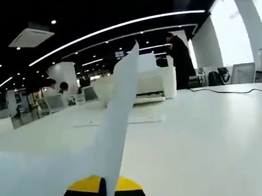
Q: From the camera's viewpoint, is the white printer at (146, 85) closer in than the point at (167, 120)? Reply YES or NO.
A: NO
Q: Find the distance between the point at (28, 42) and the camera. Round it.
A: 266 cm
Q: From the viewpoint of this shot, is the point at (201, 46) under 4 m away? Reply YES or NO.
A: NO
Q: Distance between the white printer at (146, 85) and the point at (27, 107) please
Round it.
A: 537 cm
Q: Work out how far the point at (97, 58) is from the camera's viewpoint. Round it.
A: 575 cm
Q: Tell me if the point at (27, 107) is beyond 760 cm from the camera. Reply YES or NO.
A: NO
